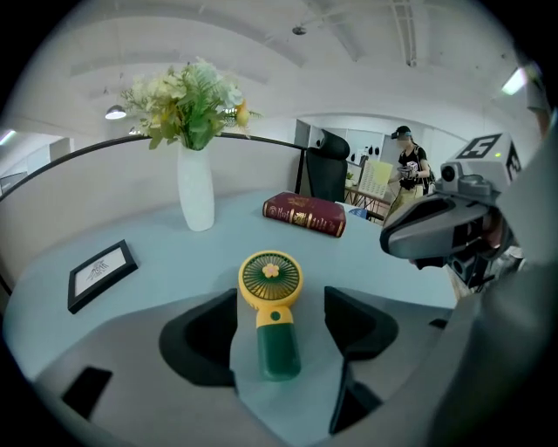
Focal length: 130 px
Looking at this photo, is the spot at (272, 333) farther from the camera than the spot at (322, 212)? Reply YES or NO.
NO

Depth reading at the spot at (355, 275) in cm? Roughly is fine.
Looks like 21 centimetres.

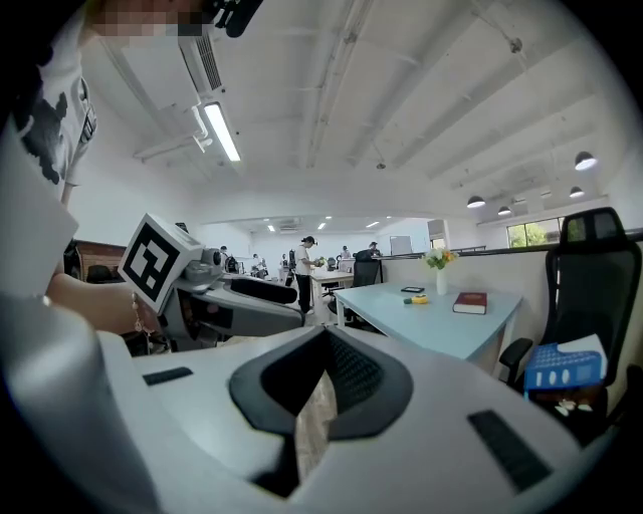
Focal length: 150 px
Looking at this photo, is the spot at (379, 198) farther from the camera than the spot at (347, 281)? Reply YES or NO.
YES

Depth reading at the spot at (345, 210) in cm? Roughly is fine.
Looks like 362 centimetres.

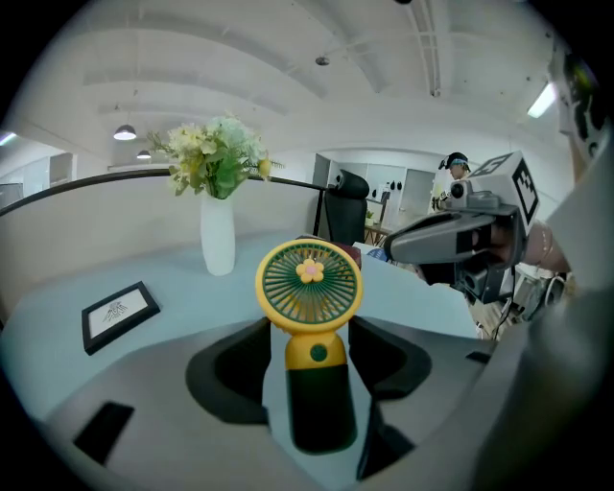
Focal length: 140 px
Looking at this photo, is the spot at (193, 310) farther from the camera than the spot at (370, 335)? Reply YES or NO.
YES

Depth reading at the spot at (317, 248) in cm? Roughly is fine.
Looks like 13 centimetres.

